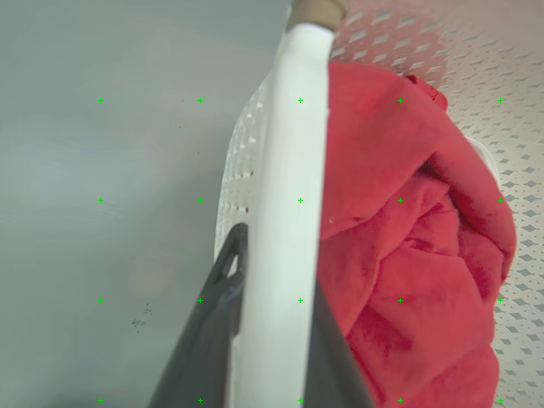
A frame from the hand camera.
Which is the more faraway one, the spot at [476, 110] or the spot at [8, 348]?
the spot at [8, 348]
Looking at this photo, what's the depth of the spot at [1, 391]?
308 millimeters
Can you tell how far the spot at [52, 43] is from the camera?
347 millimeters
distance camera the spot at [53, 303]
329 millimeters
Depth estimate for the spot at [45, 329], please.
325 millimeters
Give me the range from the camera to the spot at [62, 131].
346 millimeters
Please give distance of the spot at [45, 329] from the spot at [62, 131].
205 millimeters
